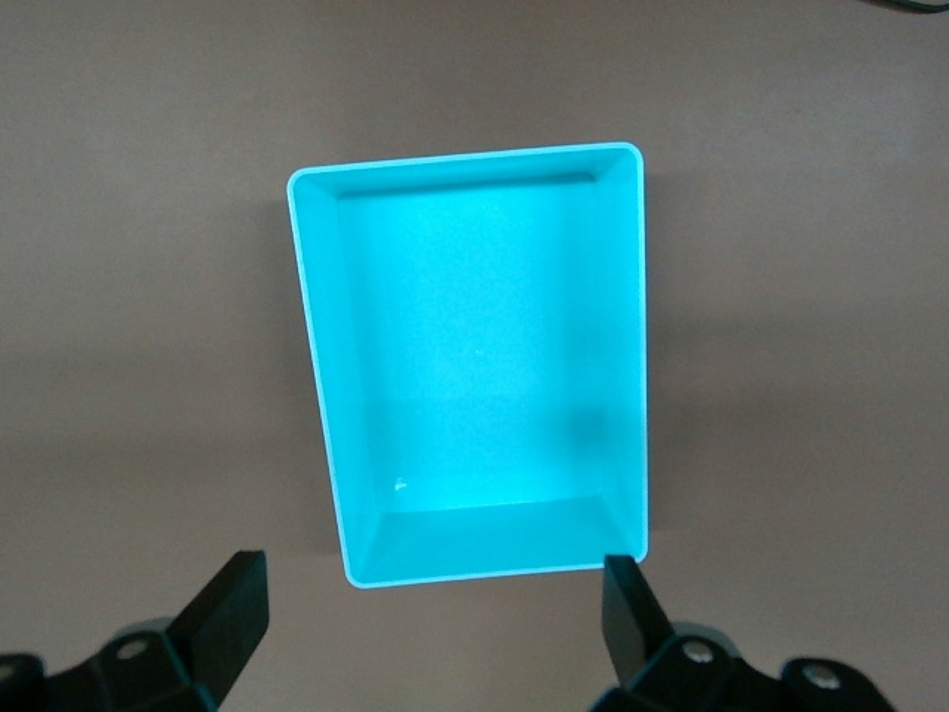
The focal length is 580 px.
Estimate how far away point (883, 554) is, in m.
0.50
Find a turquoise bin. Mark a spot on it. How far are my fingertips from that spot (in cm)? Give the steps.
Where the fingertips would meet: at (440, 567), depth ≈ 16.4 cm
Turquoise bin: at (472, 282), depth ≈ 43.9 cm
Ahead = object depth − fingertip depth = 43.9 − 16.4 = 27.5 cm
Right of the fingertips ≈ 0.6 cm
Down from the fingertips ≈ -11.8 cm
Total distance = √(ahead² + right² + down²) = √(27.5² + 0.6² + (-11.8)²) = 29.9 cm
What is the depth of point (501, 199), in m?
0.42
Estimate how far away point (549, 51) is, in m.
0.40
